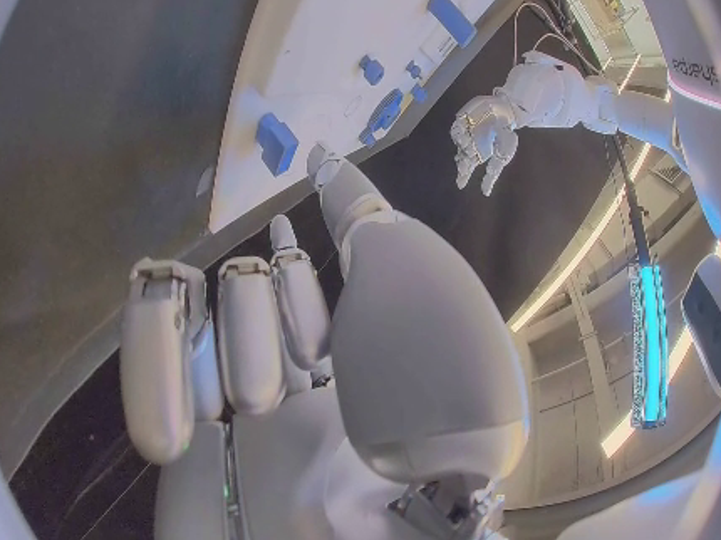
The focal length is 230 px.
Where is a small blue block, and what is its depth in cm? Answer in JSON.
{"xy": [277, 141], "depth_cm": 11.3}
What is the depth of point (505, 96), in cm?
28.6
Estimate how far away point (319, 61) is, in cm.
9.7
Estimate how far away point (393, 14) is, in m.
0.10
